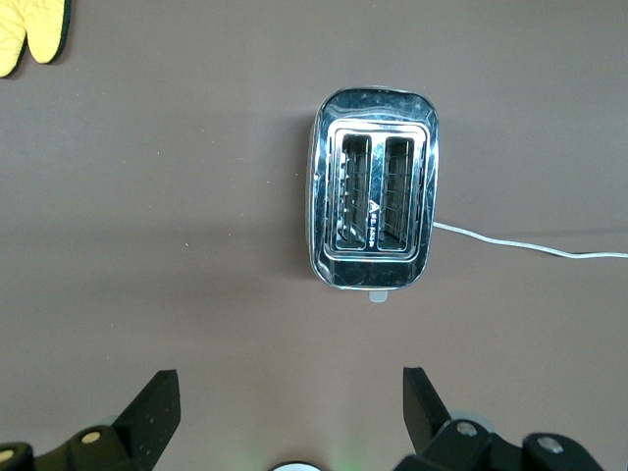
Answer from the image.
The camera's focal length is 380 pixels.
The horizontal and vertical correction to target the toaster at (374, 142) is 0.082 m to the right and 0.137 m up.
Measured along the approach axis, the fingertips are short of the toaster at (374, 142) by 0.304 m.
